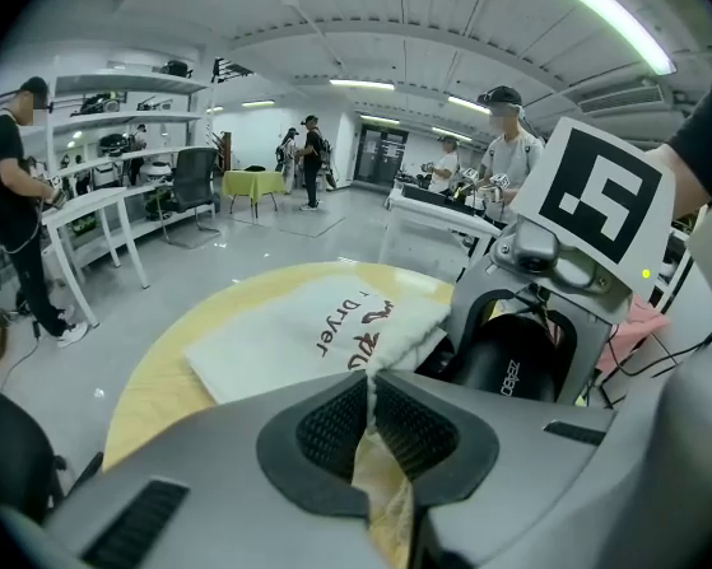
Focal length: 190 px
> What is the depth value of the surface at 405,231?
122 centimeters
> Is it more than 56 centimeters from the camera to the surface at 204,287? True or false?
True
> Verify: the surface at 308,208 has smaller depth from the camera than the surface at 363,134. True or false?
True
